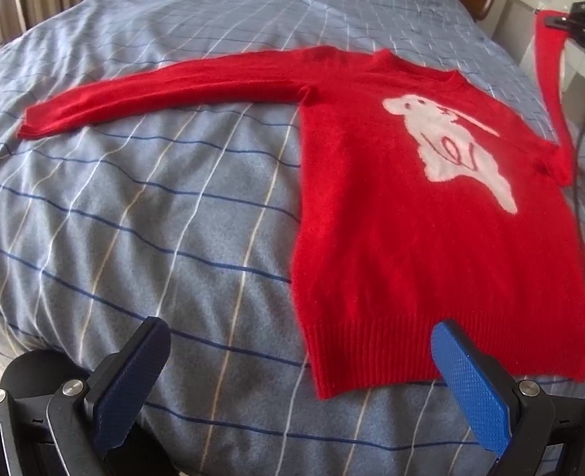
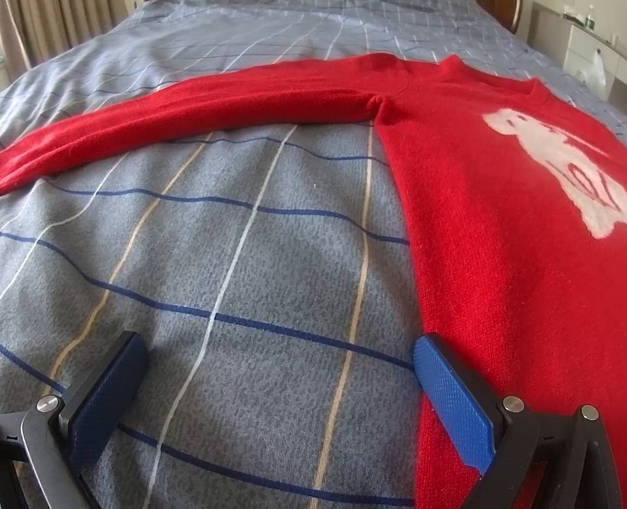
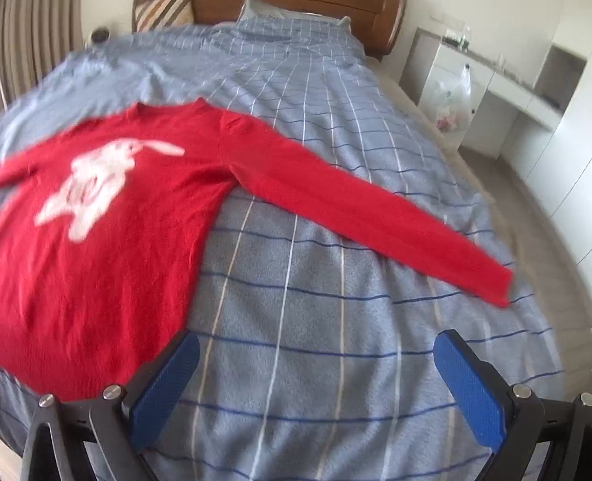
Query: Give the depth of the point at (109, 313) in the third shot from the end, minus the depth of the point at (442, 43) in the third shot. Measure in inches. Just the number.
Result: -36.6
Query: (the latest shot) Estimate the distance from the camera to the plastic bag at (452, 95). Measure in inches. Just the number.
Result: 49.0
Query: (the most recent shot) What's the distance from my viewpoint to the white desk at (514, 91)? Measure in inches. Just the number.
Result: 45.9
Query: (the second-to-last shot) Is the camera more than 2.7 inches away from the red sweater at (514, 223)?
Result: yes
